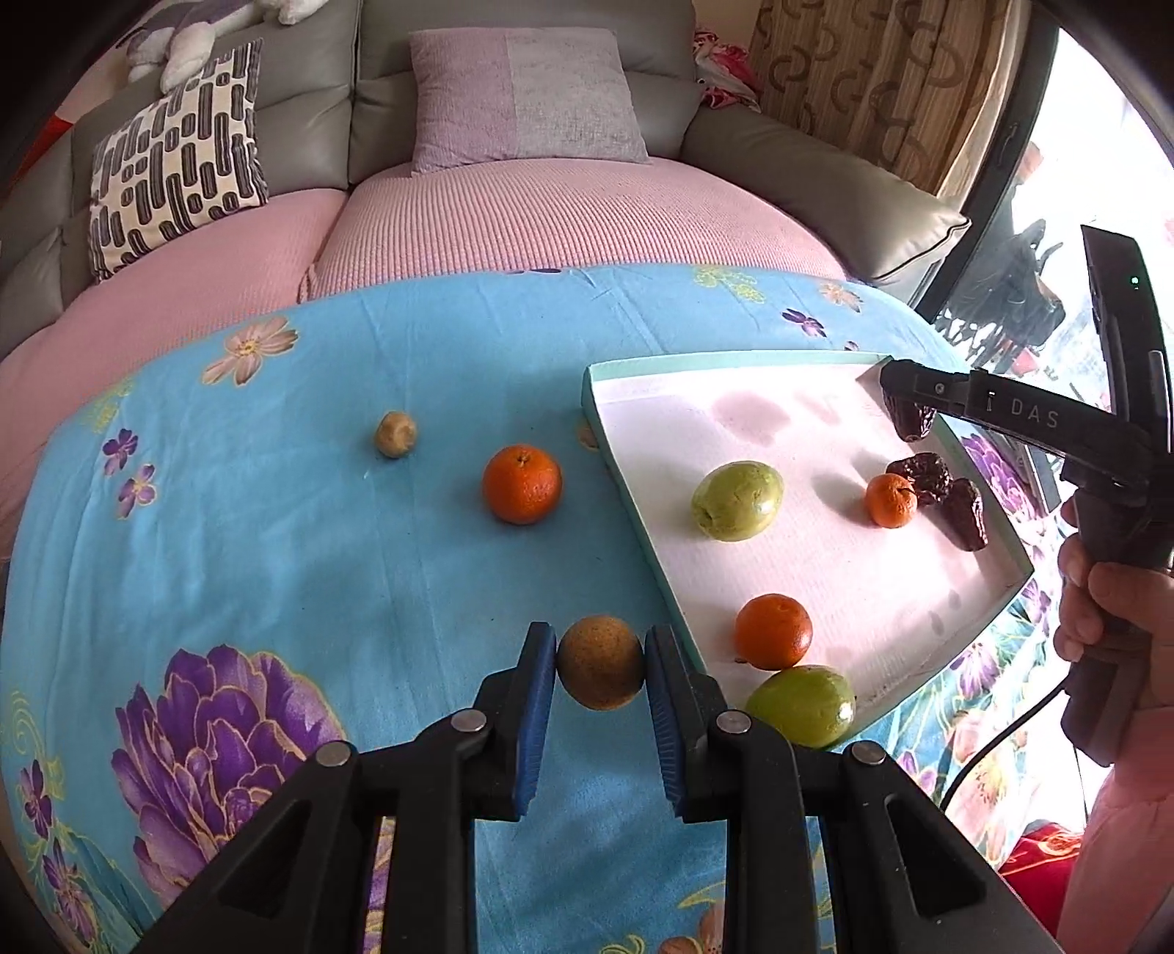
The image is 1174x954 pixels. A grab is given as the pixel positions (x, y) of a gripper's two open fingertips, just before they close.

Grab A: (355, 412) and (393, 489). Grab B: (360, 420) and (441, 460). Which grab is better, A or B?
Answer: B

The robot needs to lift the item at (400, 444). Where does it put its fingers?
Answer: [[360, 453], [435, 426]]

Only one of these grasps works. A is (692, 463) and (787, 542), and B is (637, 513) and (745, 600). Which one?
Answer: A

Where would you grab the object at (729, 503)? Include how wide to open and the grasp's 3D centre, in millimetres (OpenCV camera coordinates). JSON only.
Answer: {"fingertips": [[672, 522], [784, 511]], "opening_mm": 69, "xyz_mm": [71, -1, 226]}

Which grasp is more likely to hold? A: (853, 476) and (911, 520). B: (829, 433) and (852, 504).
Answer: A

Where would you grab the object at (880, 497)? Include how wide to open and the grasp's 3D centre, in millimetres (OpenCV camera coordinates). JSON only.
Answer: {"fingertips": [[852, 476], [908, 545]], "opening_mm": 59, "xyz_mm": [184, -5, 249]}

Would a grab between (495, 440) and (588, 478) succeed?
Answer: No

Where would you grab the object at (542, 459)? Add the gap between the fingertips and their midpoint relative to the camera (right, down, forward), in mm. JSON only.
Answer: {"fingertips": [[462, 492], [582, 492]], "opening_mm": 59, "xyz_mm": [-36, -13, 220]}

